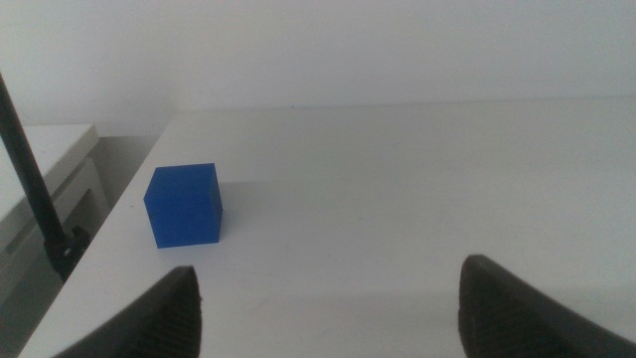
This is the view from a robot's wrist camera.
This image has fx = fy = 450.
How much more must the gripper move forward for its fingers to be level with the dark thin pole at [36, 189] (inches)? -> 12.7 inches
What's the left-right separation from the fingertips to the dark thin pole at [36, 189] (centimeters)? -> left: 28.7 centimeters
